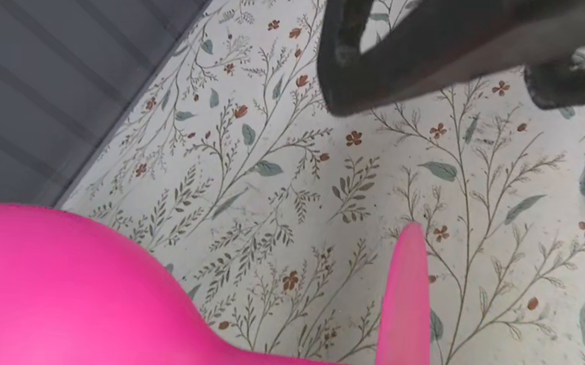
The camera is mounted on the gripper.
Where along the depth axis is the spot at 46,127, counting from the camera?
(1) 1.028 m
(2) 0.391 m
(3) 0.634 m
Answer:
(3)
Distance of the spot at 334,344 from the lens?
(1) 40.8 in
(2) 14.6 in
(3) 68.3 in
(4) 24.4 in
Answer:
(2)
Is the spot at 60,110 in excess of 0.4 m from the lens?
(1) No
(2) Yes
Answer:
(2)
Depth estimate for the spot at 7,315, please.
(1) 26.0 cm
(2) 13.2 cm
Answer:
(2)
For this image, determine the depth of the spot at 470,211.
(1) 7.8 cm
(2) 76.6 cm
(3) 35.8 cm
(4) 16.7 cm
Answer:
(3)
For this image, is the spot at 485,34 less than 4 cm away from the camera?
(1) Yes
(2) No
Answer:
(2)
